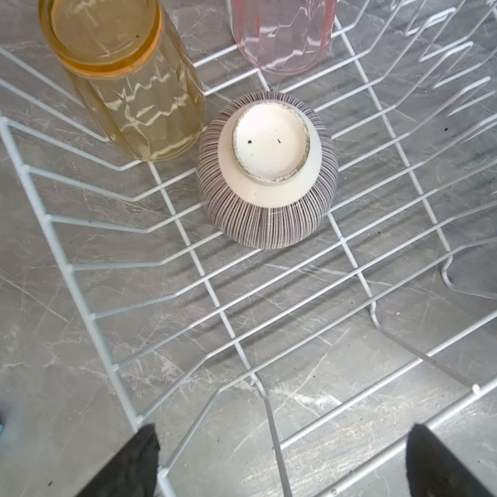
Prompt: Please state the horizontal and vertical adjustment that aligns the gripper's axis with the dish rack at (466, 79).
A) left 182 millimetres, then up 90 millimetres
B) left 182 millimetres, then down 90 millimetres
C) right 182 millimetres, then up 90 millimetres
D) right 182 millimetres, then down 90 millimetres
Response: C) right 182 millimetres, then up 90 millimetres

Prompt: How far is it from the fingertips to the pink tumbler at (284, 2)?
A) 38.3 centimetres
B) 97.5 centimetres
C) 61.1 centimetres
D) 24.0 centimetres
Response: D) 24.0 centimetres

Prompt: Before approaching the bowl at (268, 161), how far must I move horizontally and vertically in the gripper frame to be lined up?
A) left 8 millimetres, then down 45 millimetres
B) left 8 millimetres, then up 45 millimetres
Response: B) left 8 millimetres, then up 45 millimetres

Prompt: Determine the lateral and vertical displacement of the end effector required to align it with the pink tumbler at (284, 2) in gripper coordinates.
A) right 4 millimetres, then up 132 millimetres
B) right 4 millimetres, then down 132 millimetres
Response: A) right 4 millimetres, then up 132 millimetres

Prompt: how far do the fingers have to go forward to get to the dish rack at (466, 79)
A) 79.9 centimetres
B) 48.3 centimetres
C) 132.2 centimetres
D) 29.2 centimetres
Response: D) 29.2 centimetres

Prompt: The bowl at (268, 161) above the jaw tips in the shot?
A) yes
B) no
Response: A) yes

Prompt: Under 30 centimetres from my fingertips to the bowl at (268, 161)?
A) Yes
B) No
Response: A) Yes

